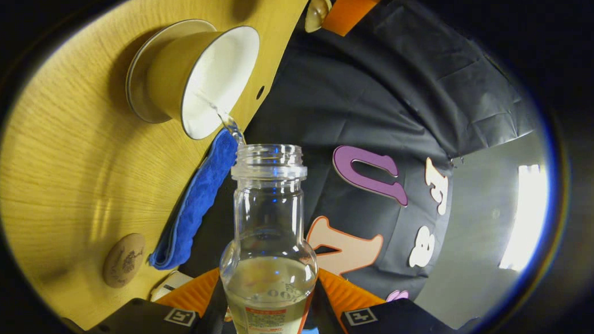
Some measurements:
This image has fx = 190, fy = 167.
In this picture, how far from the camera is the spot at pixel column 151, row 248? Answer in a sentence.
The distance between the lens and the spot at pixel column 151, row 248 is 20 centimetres.
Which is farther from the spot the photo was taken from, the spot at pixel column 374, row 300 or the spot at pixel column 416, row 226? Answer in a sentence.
Comparing how far the spot at pixel column 374, row 300 and the spot at pixel column 416, row 226 are from the camera, the farther is the spot at pixel column 416, row 226.
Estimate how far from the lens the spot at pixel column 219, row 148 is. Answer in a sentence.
The spot at pixel column 219, row 148 lies at roughly 37 centimetres from the camera.
